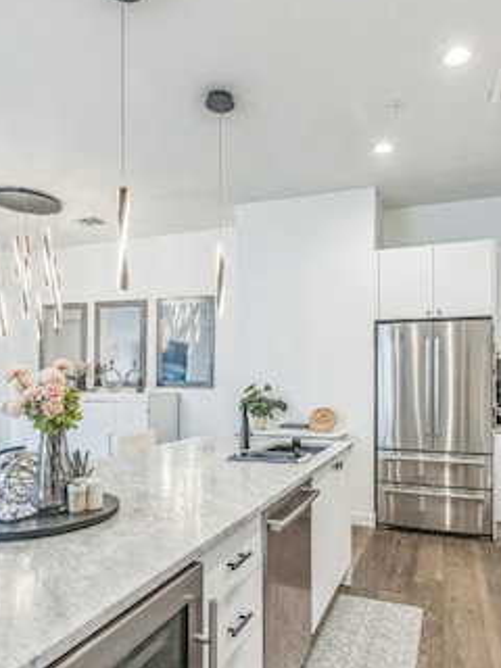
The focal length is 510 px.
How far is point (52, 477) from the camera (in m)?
1.53
